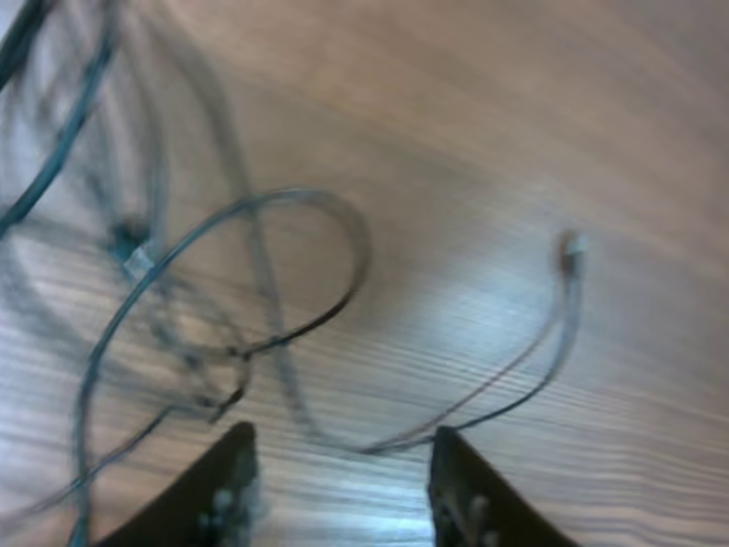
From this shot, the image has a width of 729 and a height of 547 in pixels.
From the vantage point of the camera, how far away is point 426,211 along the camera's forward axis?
32.4 cm

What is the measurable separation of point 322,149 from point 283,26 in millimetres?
70

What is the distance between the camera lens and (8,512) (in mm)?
251

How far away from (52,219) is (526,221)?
29.7cm

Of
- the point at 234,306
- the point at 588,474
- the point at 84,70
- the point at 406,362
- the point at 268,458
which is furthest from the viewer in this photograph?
the point at 588,474

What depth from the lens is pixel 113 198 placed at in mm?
251

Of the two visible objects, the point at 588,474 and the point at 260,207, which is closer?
the point at 260,207

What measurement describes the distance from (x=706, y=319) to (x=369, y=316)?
0.34 metres

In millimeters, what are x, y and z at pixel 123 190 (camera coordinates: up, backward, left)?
(43, -252, 126)

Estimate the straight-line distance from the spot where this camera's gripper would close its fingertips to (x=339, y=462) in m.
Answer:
0.25

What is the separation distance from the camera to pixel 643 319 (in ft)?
1.38

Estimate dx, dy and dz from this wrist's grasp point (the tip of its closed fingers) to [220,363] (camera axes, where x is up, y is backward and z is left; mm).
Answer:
(-19, -189, 80)

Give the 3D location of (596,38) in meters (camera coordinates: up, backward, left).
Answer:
(0.171, -0.362, -0.169)

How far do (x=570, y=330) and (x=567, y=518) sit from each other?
0.17 m

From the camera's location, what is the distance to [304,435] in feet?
1.02

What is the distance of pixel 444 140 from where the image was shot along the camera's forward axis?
1.058 feet

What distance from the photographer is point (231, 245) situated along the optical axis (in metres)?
0.28

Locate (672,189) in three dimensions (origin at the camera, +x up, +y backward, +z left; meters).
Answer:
(0.070, -0.415, -0.256)

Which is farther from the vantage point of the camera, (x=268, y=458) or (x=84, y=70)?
(x=268, y=458)

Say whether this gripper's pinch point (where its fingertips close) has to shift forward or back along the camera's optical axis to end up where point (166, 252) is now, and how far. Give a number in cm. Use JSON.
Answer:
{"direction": "forward", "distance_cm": 16.9}

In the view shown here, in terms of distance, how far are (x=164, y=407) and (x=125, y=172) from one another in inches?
5.17

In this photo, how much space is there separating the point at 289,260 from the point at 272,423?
101 mm

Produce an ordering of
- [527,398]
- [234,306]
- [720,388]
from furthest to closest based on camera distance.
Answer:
[720,388], [527,398], [234,306]

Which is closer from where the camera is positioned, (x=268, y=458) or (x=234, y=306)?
(x=234, y=306)

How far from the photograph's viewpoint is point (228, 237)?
0.908ft

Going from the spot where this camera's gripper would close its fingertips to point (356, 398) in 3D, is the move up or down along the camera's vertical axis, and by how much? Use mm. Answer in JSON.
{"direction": "down", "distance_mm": 48}

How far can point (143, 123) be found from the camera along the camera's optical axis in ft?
0.82
